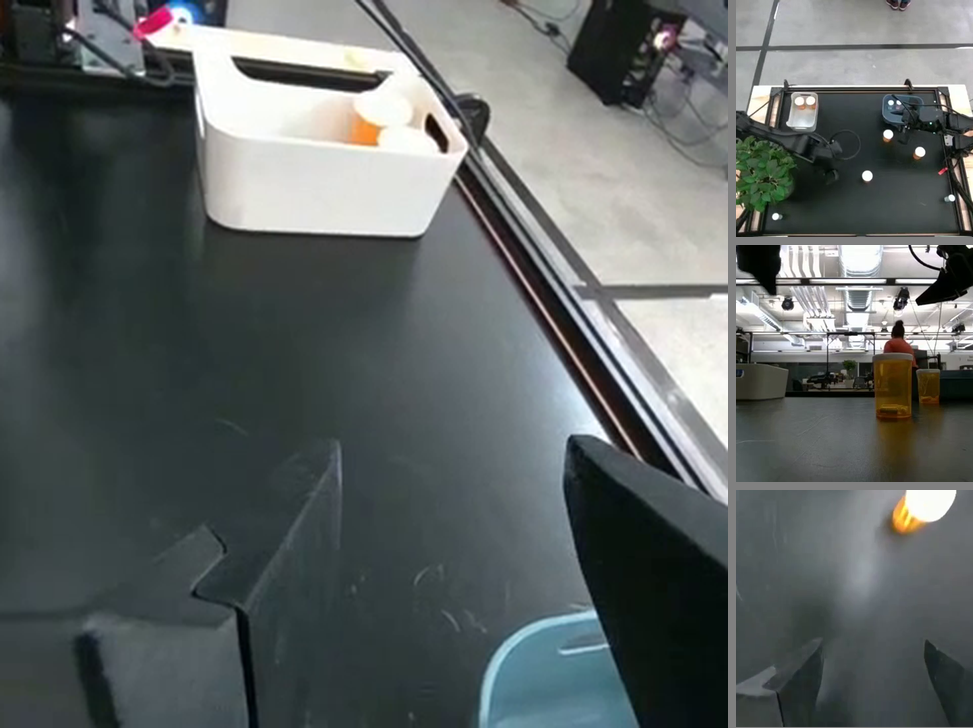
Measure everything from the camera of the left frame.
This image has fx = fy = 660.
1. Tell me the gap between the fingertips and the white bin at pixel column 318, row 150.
14.9 in.
